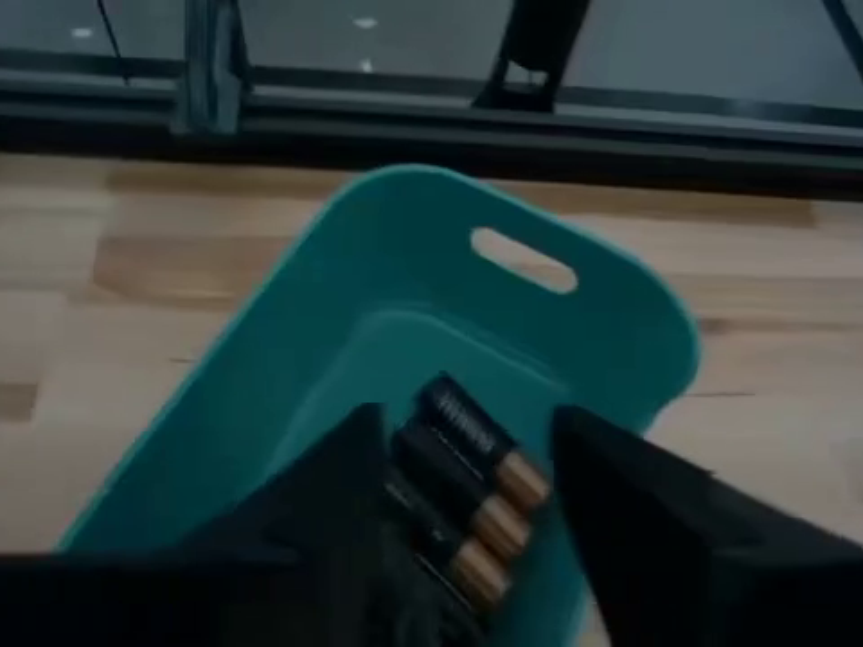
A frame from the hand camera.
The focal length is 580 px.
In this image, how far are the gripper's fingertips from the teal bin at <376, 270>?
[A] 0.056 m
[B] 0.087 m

[B] 0.087 m

